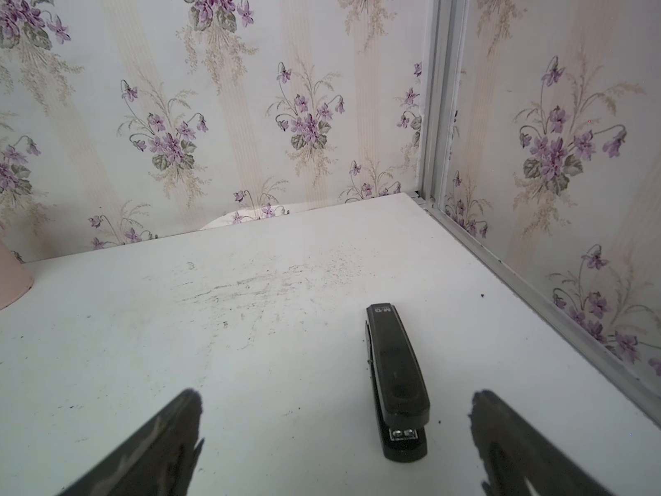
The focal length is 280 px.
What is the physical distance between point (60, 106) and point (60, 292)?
0.843 ft

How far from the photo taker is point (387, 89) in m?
0.489

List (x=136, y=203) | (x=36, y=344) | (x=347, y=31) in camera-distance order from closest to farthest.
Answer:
(x=36, y=344), (x=347, y=31), (x=136, y=203)

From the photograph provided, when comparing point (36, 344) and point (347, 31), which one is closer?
point (36, 344)

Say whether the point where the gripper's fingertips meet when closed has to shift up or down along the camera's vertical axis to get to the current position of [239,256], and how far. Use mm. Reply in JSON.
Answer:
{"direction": "up", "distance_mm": 39}

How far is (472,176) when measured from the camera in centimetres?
46.3

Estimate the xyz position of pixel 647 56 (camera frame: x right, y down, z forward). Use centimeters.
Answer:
(26.8, -15.1, 23.2)

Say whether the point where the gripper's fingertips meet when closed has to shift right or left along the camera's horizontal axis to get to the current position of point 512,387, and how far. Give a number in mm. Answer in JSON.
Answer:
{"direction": "right", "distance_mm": 143}

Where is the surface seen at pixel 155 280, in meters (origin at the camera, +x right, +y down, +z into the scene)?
(-0.237, 0.041, 0.378)

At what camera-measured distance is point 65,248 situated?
499 millimetres

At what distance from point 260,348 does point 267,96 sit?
1.257ft

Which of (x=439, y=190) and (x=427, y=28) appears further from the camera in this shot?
(x=439, y=190)

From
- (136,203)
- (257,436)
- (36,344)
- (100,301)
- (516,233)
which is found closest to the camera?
(257,436)

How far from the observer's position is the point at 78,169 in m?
0.450

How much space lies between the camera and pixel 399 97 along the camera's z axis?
19.63 inches

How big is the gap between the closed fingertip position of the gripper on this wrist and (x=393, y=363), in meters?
0.111

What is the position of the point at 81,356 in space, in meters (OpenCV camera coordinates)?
(-0.251, 0.102, 0.281)

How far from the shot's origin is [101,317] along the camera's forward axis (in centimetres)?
32.7

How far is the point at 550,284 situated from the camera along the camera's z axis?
355 mm

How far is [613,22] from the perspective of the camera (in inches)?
9.91

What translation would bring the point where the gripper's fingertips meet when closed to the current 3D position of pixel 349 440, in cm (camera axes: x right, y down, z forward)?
(1.3, 7.9, 10.5)

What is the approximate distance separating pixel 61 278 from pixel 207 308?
254 millimetres

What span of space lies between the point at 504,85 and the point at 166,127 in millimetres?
514

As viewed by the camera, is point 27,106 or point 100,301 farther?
point 27,106

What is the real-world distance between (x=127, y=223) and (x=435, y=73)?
1.956 feet

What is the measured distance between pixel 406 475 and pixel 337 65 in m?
0.505

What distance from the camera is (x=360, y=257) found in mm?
377
